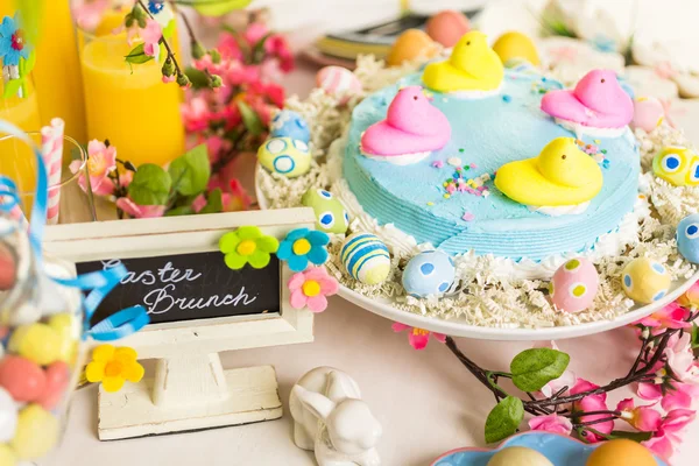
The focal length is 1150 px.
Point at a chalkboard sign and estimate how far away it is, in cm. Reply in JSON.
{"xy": [190, 287], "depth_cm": 70.2}
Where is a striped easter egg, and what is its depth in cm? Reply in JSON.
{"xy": [366, 258], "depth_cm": 75.7}
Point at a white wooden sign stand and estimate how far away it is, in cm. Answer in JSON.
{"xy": [191, 340], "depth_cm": 71.8}
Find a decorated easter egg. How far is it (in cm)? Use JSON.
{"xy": [429, 274], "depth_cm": 74.8}
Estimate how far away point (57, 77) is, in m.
0.901
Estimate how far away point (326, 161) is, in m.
0.900
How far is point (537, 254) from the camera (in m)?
0.784
